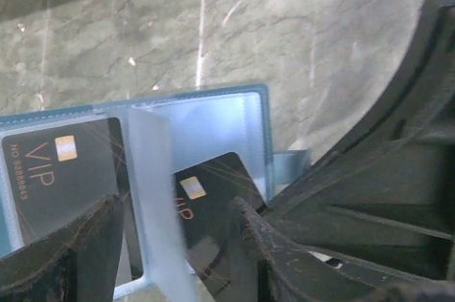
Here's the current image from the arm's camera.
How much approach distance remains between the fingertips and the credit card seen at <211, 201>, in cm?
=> The credit card seen at <211, 201> is 2.2 centimetres ahead.
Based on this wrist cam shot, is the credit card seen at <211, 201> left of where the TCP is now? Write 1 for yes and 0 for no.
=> 0
